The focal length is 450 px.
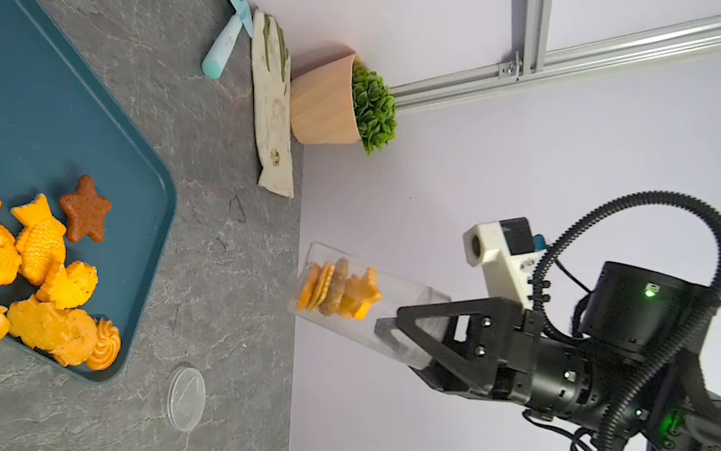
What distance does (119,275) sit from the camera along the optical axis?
375mm

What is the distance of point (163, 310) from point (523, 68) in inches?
27.43

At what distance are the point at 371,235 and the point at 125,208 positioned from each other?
53.6cm

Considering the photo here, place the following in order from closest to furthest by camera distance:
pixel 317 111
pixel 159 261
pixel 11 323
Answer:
pixel 11 323 → pixel 159 261 → pixel 317 111

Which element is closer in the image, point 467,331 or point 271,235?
point 467,331

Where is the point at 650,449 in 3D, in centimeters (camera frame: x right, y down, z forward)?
(20.3, 15.5, 36.9)

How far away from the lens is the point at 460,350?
34.4cm

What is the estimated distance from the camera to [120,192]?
38.8cm

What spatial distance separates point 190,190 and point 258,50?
0.277 meters

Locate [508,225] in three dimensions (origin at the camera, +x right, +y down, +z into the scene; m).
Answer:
(0.113, 0.003, 0.403)

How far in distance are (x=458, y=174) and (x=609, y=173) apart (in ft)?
0.709

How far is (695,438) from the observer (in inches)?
13.53

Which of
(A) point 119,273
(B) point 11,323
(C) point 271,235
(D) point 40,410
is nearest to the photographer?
(B) point 11,323

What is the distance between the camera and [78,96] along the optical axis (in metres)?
0.350

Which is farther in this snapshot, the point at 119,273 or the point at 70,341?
the point at 119,273

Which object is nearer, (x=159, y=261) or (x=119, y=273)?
(x=119, y=273)

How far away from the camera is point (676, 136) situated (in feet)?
2.674

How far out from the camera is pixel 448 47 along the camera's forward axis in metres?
0.835

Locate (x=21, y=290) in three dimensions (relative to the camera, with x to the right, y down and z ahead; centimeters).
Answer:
(-24.0, 4.2, 27.8)

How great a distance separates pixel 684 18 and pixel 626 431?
0.658 m

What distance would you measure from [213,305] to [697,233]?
27.27 inches

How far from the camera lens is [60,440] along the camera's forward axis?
29.9 cm

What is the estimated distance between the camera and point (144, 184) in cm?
42.0
